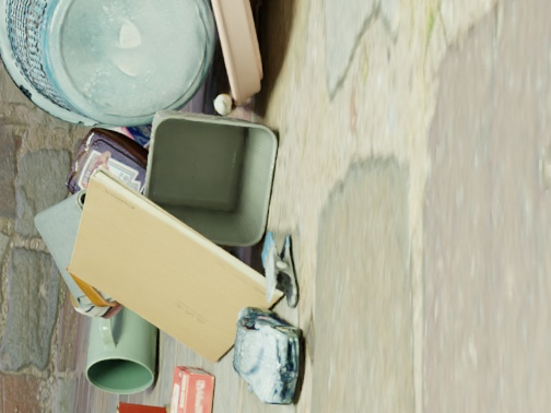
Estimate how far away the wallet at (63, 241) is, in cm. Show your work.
Edges: (65, 198), (101, 317)
True size ≈ 11.3 cm
Size in the image = √((101 − 65)² + (317 − 198)²) = 124 px
Focal length ≈ 1000 px
Depth = focal length × true size / size in the image = 1000 × 11.3 / 124 = 91.1 cm
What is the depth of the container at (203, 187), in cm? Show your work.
Edges: (217, 116), (217, 245)
True size ≈ 9.9 cm
Size in the image = 245 − 116 = 129 px
Depth = focal length × true size / size in the image = 1000 × 9.9 / 129 = 76.7 cm
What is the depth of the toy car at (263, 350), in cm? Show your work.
Edges: (267, 310), (267, 404)
True size ≈ 6.0 cm
Size in the image = 404 − 310 = 94 px
Depth = focal length × true size / size in the image = 1000 × 6.0 / 94 = 63.8 cm
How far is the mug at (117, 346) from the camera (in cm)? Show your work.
Edges: (122, 308), (122, 394)
True size ≈ 10.4 cm
Size in the image = 394 − 308 = 86 px
Depth = focal length × true size / size in the image = 1000 × 10.4 / 86 = 120.9 cm
